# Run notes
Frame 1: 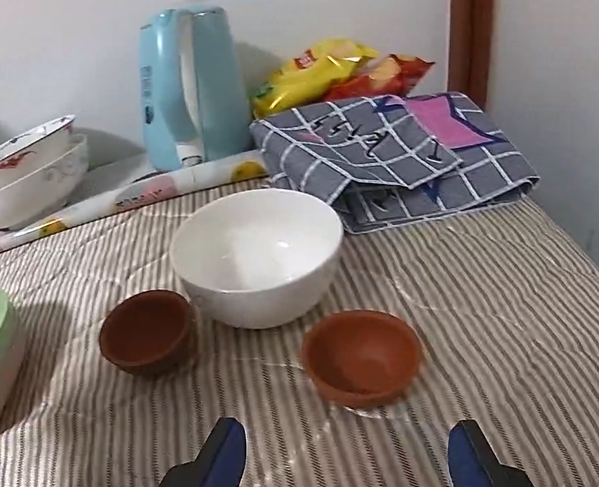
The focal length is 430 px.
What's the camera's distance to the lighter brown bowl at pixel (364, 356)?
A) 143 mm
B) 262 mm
B) 262 mm
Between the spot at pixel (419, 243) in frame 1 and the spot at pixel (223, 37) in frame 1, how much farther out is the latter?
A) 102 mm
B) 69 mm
A) 102 mm
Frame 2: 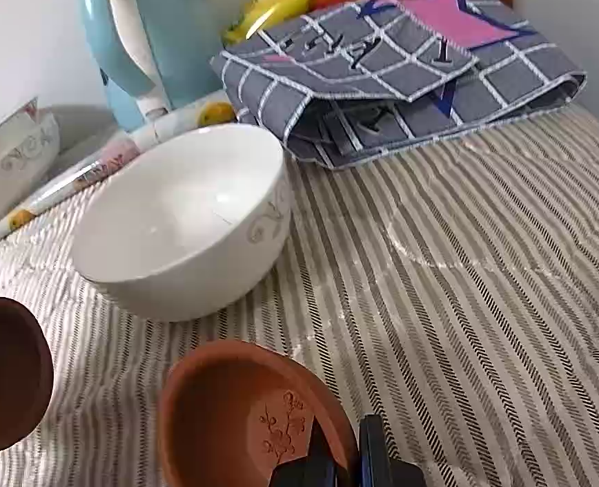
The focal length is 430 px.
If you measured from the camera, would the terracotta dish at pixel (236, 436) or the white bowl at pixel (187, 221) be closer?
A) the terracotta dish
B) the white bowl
A) the terracotta dish
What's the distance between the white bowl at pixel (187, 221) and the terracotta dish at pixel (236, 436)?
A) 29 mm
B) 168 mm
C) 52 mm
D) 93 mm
B) 168 mm
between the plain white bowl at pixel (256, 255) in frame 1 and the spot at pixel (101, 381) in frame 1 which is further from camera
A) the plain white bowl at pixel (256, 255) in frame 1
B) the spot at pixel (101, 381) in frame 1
A) the plain white bowl at pixel (256, 255) in frame 1
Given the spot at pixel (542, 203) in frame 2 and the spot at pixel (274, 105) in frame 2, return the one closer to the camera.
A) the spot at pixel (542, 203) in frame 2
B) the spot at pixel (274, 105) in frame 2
A) the spot at pixel (542, 203) in frame 2
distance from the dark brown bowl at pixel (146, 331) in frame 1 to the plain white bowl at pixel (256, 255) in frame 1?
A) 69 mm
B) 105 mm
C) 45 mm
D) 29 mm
B) 105 mm
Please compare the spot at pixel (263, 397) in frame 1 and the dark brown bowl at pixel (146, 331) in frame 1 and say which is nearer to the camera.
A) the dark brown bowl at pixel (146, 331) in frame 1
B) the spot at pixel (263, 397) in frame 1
B) the spot at pixel (263, 397) in frame 1
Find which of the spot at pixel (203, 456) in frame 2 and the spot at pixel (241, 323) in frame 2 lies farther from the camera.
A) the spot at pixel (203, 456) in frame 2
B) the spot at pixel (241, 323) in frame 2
B) the spot at pixel (241, 323) in frame 2
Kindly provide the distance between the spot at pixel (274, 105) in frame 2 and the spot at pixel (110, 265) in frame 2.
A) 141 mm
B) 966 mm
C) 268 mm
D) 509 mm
A) 141 mm
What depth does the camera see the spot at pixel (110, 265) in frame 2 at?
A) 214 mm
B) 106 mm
A) 214 mm
